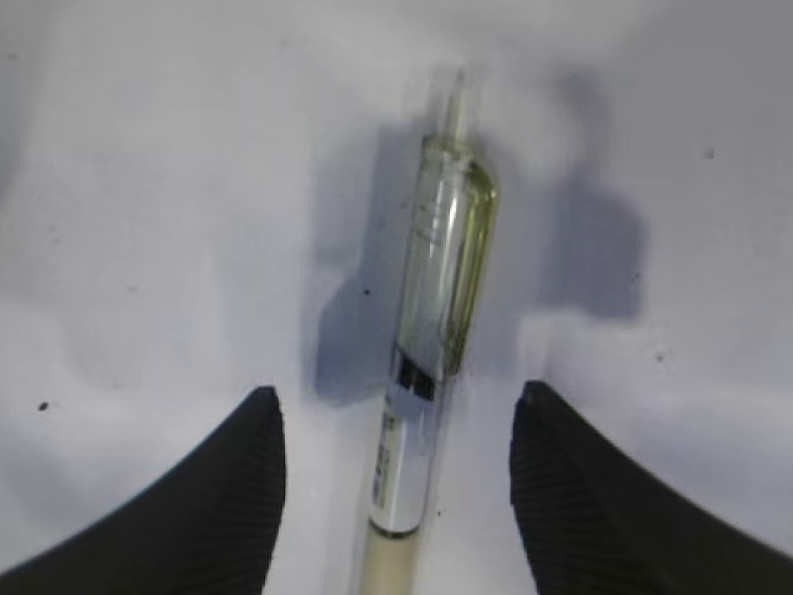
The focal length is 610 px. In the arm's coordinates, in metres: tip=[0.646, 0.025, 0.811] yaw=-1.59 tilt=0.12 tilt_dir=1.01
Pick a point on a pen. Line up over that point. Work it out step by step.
Pen: at (426, 358)
Where the gripper would land: (394, 389)
Error right in the picture ≈ 0.006 m
Error up in the picture ≈ 0.007 m
Picture right, in the arm's axes = (cos(yaw), sin(yaw)) = (cos(-1.59), sin(-1.59)) = (-0.019, -1.000)
Picture up, in the arm's axes = (-sin(yaw), cos(yaw)) = (1.000, -0.019)
Move = error right × picture right + error up × picture up = 0.006 × (-0.019, -1.000) + 0.007 × (1.000, -0.019) = (0.007, -0.006) m
Target = tip + move = (0.646, 0.025) + (0.007, -0.006) = (0.653, 0.019) m
Distance to move = √(0.007² + (-0.006)²) = 0.009 m
Already lined up (within 0.02 m)? 0.009 < 0.02, so yes
